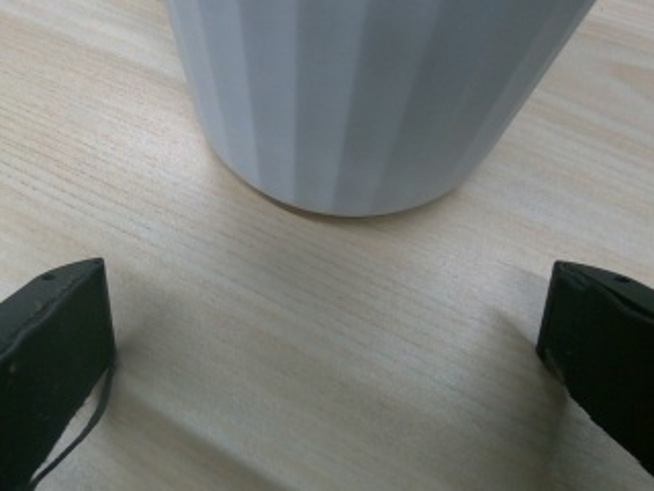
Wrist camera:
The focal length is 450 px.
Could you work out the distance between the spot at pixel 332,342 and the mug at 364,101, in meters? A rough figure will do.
0.05 m

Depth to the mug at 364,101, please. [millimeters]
72 mm

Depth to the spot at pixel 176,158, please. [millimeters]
120 mm

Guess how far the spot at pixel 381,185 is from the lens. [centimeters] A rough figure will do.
9 cm

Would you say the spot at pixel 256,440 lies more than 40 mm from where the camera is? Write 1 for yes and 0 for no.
1

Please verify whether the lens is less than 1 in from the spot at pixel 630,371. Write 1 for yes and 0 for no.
0

